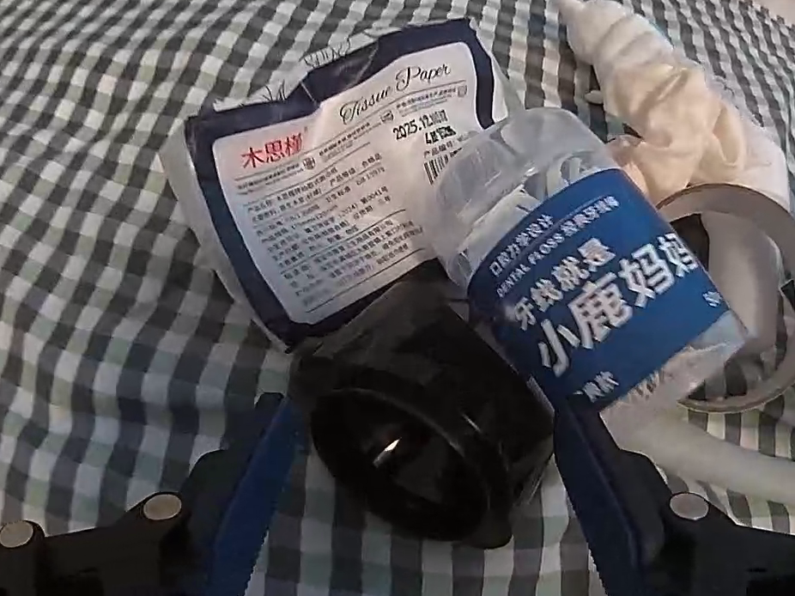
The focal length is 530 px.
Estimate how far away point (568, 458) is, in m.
0.100
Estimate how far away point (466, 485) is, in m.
0.134
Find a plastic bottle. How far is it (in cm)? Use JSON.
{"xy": [531, 182], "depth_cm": 13.5}
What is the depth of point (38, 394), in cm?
14.7
